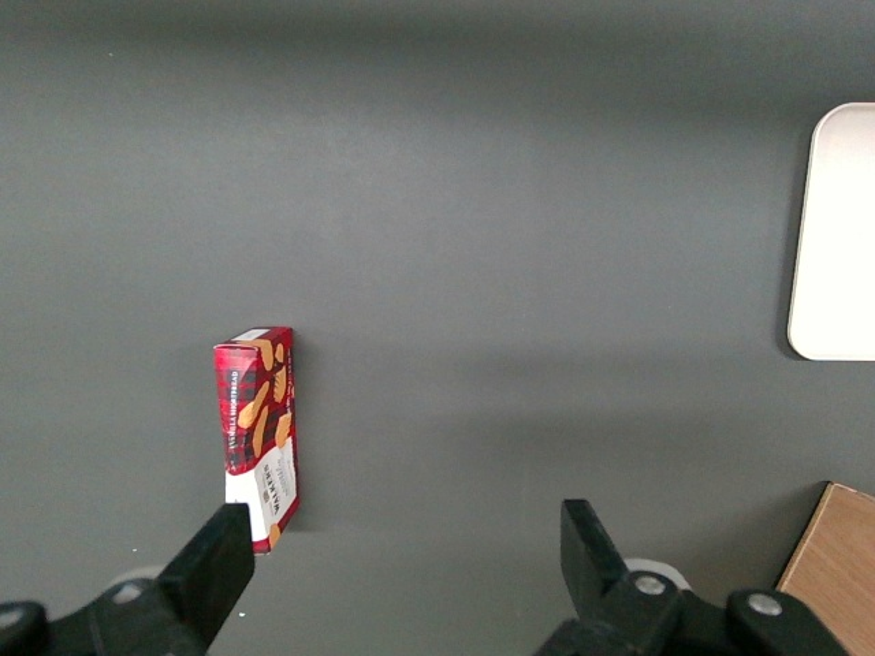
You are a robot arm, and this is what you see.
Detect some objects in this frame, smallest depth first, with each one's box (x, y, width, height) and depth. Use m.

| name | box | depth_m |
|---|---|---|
| red shortbread cookie box | [213, 327, 86, 227] | 0.450 |
| brown wooden block | [778, 482, 97, 174] | 0.539 |
| white plastic tray | [788, 102, 87, 259] | 0.546 |

